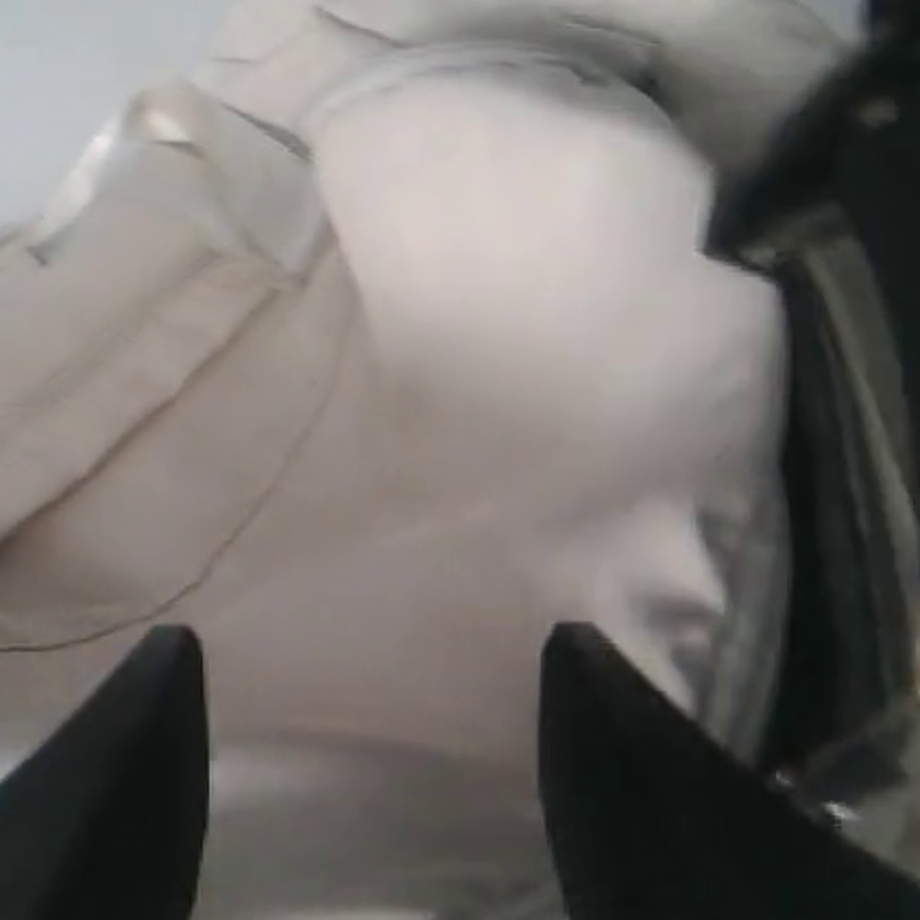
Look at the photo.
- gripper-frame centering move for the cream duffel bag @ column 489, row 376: Right 3.9 cm / down 3.1 cm
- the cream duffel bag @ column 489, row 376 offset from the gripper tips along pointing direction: 20.7 cm
